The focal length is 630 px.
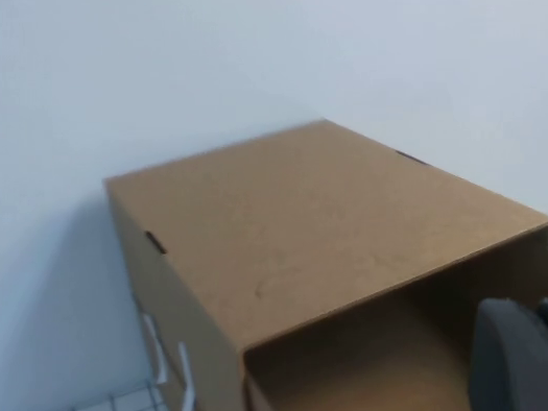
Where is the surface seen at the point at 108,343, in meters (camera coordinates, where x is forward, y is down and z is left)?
(0.711, 0.154, 0.184)

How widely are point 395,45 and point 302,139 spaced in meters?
0.149

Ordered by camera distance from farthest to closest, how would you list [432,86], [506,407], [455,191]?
[432,86], [455,191], [506,407]

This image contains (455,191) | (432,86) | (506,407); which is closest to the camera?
(506,407)

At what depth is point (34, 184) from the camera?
2.000 ft

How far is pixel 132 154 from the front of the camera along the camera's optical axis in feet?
2.073

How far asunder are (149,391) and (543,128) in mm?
590

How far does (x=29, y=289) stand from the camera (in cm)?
65.3

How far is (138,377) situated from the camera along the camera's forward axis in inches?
29.25

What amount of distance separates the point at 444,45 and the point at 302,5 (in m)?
0.182

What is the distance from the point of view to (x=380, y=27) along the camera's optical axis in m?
0.672

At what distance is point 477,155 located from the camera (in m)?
0.796

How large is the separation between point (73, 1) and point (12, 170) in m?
0.165

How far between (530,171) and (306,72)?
0.367 meters

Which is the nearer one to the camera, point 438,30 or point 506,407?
point 506,407

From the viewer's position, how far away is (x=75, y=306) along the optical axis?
67.9 centimetres

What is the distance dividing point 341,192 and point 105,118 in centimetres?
23.8

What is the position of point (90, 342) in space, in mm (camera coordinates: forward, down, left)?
(703, 151, 201)

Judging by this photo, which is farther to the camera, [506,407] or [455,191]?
[455,191]

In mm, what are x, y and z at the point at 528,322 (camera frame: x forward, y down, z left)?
(104, 19, -42)

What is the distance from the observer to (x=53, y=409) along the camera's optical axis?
0.726 meters

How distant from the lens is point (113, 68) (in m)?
0.589
